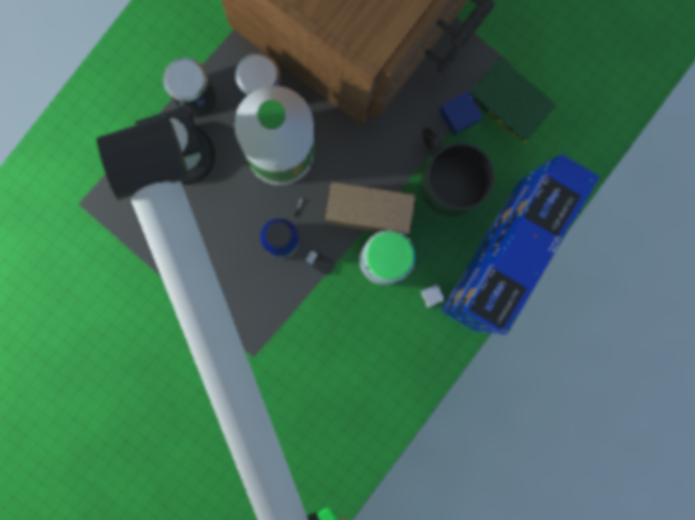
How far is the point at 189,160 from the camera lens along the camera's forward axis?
148.7cm

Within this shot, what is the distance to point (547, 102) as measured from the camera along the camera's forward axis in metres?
1.568

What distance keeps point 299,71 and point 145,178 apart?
0.557 m

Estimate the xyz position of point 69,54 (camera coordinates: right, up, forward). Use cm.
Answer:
(-50.8, 37.6, 219.4)

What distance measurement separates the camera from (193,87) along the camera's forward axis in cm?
145.0

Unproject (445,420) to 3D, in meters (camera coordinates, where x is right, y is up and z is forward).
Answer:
(0.177, -0.290, 2.182)

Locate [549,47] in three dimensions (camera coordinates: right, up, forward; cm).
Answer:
(26.8, 28.3, 159.9)

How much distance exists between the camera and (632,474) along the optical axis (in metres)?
2.186

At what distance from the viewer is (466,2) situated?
1.583m

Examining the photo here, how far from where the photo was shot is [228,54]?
158.8 cm

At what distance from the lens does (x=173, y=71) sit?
1451 mm

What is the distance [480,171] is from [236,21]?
36.7cm

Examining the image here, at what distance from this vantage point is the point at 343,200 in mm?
1506

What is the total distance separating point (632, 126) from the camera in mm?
1597
